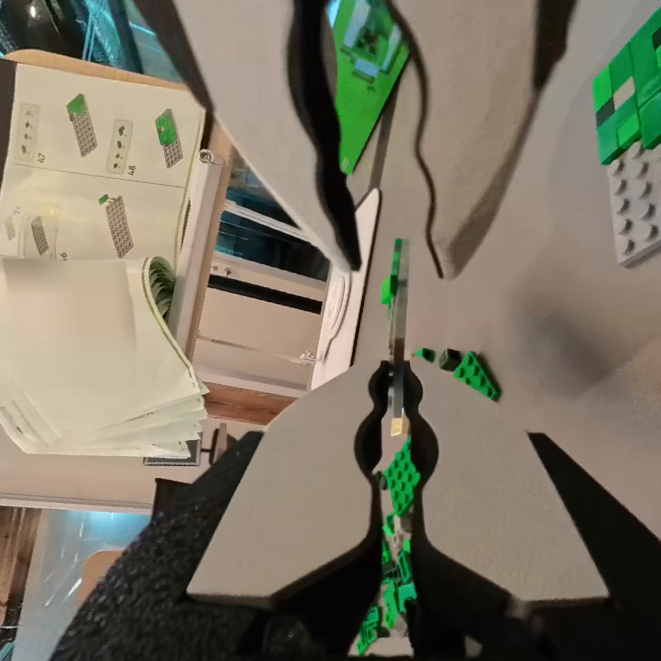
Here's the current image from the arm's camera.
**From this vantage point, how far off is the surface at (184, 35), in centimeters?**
10.6 cm.

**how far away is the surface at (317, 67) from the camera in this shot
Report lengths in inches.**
4.5 in.

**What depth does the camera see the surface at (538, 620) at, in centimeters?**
5.2 cm.

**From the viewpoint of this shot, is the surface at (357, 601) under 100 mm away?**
Yes.

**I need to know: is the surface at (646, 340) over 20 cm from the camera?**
No.

